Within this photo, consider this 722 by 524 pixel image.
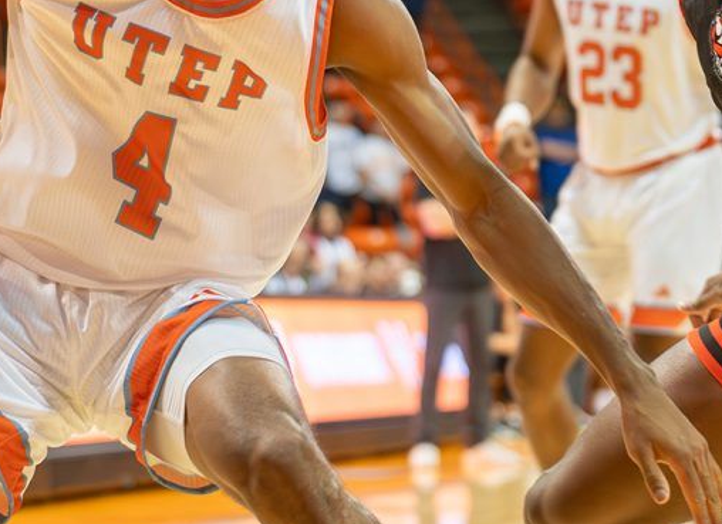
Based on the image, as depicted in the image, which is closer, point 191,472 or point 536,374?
point 191,472

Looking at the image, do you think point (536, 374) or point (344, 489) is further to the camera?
point (536, 374)

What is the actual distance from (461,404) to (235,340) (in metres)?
10.5

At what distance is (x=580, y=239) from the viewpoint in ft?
22.5

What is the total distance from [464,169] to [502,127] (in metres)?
2.66

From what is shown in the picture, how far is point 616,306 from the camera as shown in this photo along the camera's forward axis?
23.1 ft

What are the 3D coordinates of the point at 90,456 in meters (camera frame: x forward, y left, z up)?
(10.43, 1.39, -1.00)

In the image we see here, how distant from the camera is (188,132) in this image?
3.79 metres

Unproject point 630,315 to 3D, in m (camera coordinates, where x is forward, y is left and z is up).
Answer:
(6.90, -0.92, -0.18)

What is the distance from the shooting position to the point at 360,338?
42.4ft

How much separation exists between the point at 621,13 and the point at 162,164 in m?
3.22

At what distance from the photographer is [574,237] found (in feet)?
22.6

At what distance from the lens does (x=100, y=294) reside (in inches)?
149

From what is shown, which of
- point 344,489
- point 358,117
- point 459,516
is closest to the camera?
point 344,489

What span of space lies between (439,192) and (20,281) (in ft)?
2.68

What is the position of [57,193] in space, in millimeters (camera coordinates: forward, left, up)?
(3809, 573, 129)

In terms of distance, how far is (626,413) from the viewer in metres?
3.50

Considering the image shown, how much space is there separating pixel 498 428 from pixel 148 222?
34.8ft

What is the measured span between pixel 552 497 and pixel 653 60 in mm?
3162

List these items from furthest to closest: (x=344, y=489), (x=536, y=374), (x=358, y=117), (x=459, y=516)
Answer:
(x=358, y=117) > (x=459, y=516) > (x=536, y=374) > (x=344, y=489)

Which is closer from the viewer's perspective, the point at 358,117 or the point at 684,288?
the point at 684,288

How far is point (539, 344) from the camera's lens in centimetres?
659

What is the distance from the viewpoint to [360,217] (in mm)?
17299
